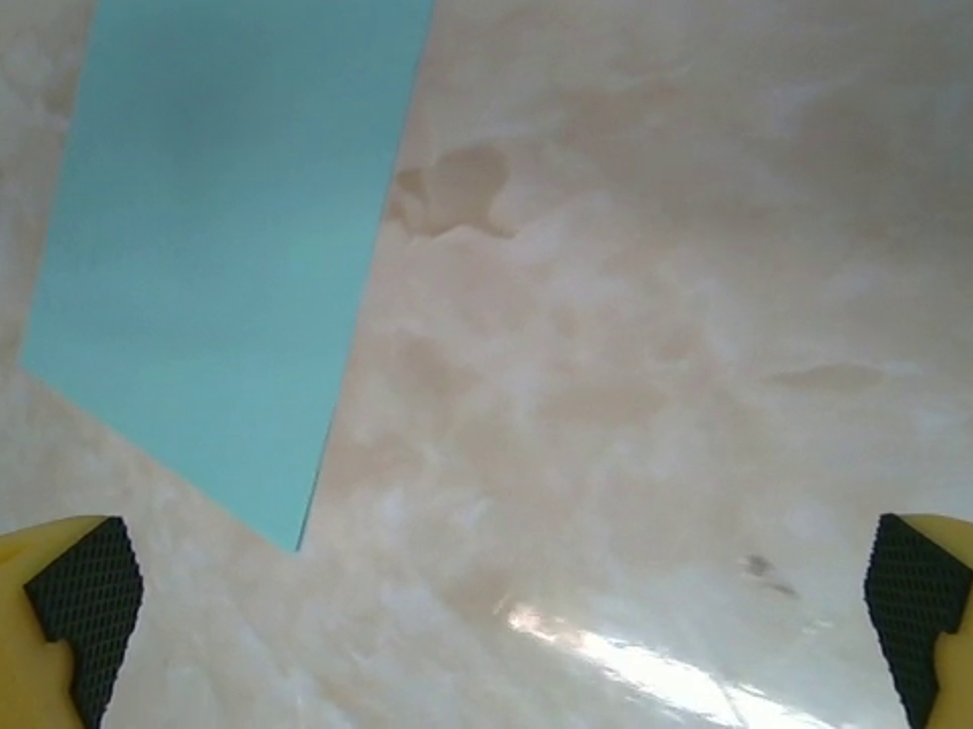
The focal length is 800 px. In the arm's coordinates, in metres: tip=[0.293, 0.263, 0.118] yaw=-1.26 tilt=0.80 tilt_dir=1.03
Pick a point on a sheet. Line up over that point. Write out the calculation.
Sheet: pixel (228, 266)
Going straight down, the gripper lands at: (761, 453)
Gap right in the picture ~ -0.184 m
Gap up in the picture ~ 0.054 m
Picture right, in the arm's axes = (cos(yaw), sin(yaw)) = (cos(-1.26), sin(-1.26)) = (0.306, -0.952)
Picture up, in the arm's axes = (-sin(yaw), cos(yaw)) = (0.952, 0.306)
Move = gap right * picture right + gap up * picture up = -0.184 * (0.306, -0.952) + 0.054 * (0.952, 0.306) = (-0.005, 0.192) m
Goal = tip + move = (0.293, 0.263) + (-0.005, 0.192) = (0.288, 0.455) m
Length of the move = sqrt((-0.005)**2 + 0.192**2) = 0.192 m
Lined up already (within 0.02 m)? 0.192 >= 0.02, so no
